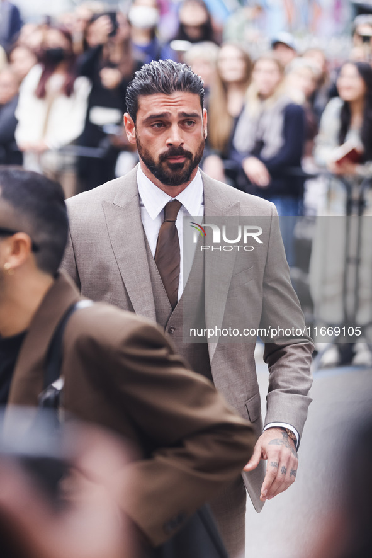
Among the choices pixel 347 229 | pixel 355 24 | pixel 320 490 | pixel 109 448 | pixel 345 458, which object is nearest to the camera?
pixel 109 448

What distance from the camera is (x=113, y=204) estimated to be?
500 centimetres

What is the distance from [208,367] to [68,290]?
1673mm

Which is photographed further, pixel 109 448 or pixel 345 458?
pixel 345 458

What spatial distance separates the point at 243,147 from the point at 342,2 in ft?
19.8

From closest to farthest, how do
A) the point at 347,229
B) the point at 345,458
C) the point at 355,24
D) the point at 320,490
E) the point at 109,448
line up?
the point at 109,448
the point at 345,458
the point at 320,490
the point at 347,229
the point at 355,24

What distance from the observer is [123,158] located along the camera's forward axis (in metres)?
13.5

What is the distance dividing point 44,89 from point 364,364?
4.02 m

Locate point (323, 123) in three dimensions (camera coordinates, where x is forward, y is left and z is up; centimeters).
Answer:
(1376, -129, 145)

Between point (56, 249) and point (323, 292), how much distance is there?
9.13 m

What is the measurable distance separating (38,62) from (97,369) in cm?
1153

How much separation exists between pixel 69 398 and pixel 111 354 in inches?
5.5

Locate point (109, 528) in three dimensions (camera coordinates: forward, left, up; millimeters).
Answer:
(2902, 151, -492)

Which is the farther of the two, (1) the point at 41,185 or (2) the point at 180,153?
(2) the point at 180,153

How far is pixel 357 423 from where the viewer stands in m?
4.31

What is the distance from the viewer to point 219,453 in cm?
309

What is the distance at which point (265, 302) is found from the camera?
5191 mm

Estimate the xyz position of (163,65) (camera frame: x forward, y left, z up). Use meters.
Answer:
(4.89, 0.07, 0.71)

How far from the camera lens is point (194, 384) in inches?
123

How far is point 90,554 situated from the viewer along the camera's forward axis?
9.30 feet

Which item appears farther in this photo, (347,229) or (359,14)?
(359,14)

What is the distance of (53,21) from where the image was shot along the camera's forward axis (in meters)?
15.1

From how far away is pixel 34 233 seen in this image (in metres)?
3.33
